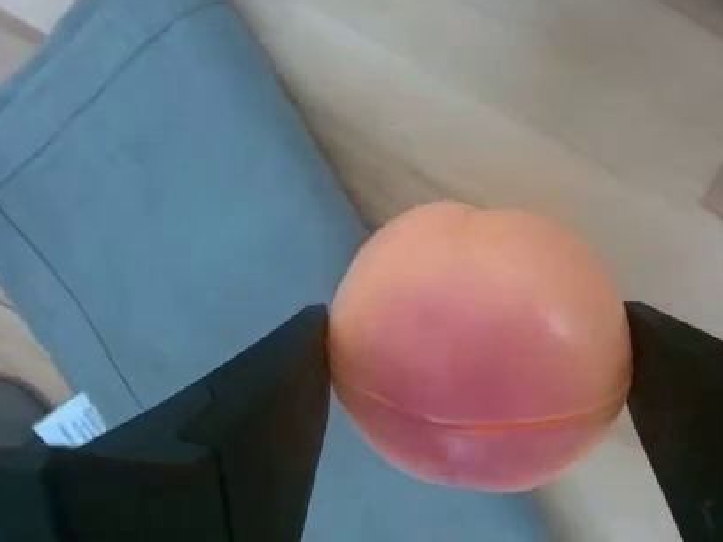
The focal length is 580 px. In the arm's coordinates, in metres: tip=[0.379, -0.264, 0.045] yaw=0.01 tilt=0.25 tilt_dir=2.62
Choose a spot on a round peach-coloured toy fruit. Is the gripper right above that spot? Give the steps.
Round peach-coloured toy fruit: at (479, 344)
Spot straight below the gripper: (475, 322)
Error right in the image ~ 0.003 m
Error up in the image ~ 0.007 m (measured in the arm's xy plane; from this camera angle, the point appears below the landing spot)
Image right, in the arm's axes = (cos(yaw), sin(yaw)) = (cos(0.01), sin(0.01)) = (1.000, 0.010)
Image up, in the arm's axes = (-sin(yaw), cos(yaw)) = (-0.010, 1.000)
Move = error right * image right + error up * image up = 0.003 * (1.000, 0.010) + 0.007 * (-0.010, 1.000) = (0.003, 0.007) m
Goal = tip + move = (0.379, -0.264) + (0.003, 0.007) = (0.382, -0.257) m
Distance to move = sqrt(0.003**2 + 0.007**2) = 0.008 m
Lined up (within 0.02 m)? 0.008 < 0.02, so yes
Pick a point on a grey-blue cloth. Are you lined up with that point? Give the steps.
Grey-blue cloth: at (124, 181)
Spot straight below the gripper: (475, 322)
Error right in the image ~ -0.103 m
Error up in the image ~ 0.018 m
Image right, in the arm's axes = (cos(yaw), sin(yaw)) = (cos(0.01), sin(0.01)) = (1.000, 0.010)
Image up, in the arm's axes = (-sin(yaw), cos(yaw)) = (-0.010, 1.000)
Move = error right * image right + error up * image up = -0.103 * (1.000, 0.010) + 0.018 * (-0.010, 1.000) = (-0.103, 0.017) m
Goal = tip + move = (0.379, -0.264) + (-0.103, 0.017) = (0.276, -0.247) m
Distance to move = sqrt((-0.103)**2 + 0.017**2) = 0.104 m
Lined up (within 0.02 m)? 0.104 >= 0.02, so no
